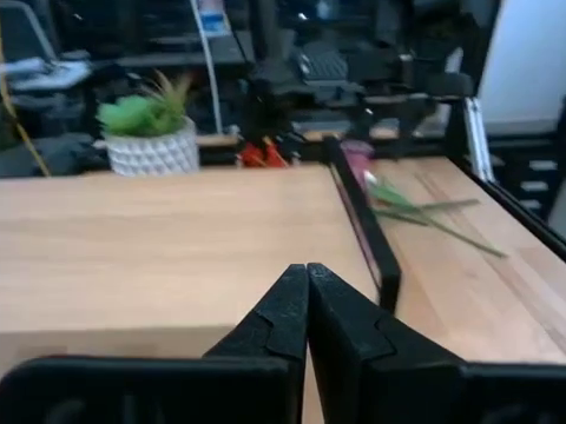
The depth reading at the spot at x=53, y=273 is 237 mm.
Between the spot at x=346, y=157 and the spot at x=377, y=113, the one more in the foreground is the spot at x=346, y=157.
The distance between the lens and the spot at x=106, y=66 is 2045 mm.
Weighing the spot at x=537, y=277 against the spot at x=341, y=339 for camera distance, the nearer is the spot at x=341, y=339.
